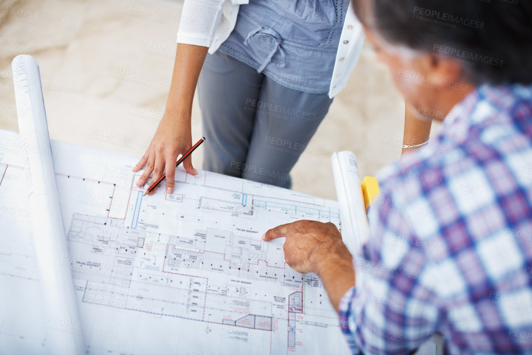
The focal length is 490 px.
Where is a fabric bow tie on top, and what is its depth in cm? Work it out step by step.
Location: (273, 50)
Edge pixels: (258, 27), (279, 67)
Apparent size = √((279 - 258)² + (67 - 27)²) = 45 px
Actual size ≈ 9.7 cm
Depth = focal length × actual size / apparent size = 490 × 9.7 / 45 = 105.6 cm
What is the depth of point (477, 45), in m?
0.578
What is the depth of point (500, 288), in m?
0.564
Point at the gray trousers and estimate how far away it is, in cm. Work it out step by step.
Location: (254, 122)
Edge pixels: (200, 74), (298, 177)
Apparent size = √((298 - 200)² + (177 - 74)²) = 142 px
Actual size ≈ 36.8 cm
Depth = focal length × actual size / apparent size = 490 × 36.8 / 142 = 127.0 cm
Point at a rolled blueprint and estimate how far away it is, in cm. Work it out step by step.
Location: (45, 211)
Edge pixels: (21, 55), (66, 352)
Apparent size = √((66 - 21)² + (352 - 55)²) = 300 px
Actual size ≈ 51.6 cm
Depth = focal length × actual size / apparent size = 490 × 51.6 / 300 = 84.3 cm
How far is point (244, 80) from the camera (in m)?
1.178
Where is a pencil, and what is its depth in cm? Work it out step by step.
Location: (176, 164)
Edge pixels: (143, 195), (204, 137)
Apparent size = √((204 - 143)² + (195 - 137)²) = 84 px
Actual size ≈ 16.1 cm
Depth = focal length × actual size / apparent size = 490 × 16.1 / 84 = 93.9 cm
